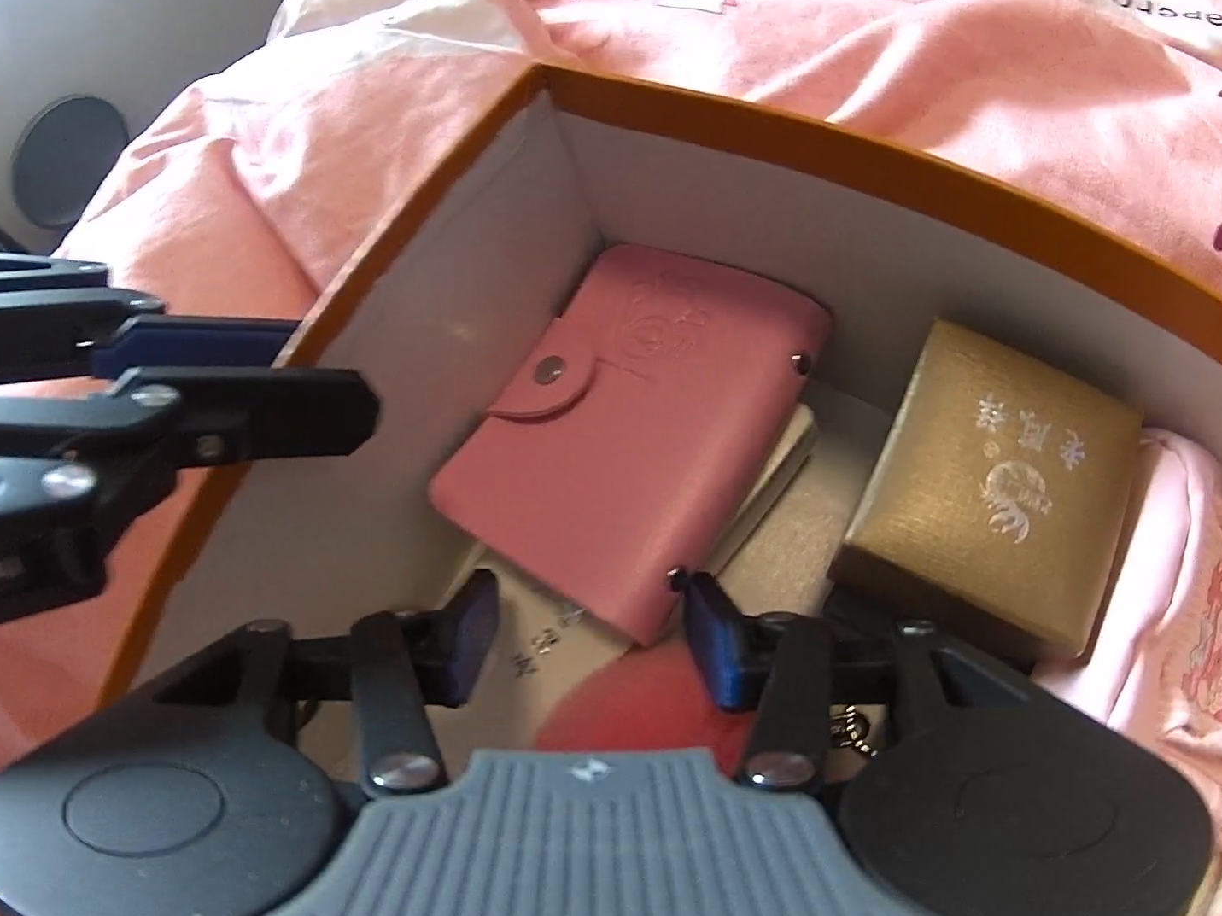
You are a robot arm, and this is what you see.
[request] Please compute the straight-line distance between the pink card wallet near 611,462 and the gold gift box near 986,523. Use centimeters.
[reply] ~9.1 cm
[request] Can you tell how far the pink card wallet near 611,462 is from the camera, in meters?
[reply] Close to 0.162 m.
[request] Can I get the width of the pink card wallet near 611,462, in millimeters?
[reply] Probably around 72 mm.
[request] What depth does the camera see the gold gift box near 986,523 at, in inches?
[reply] Close to 4.3 in.
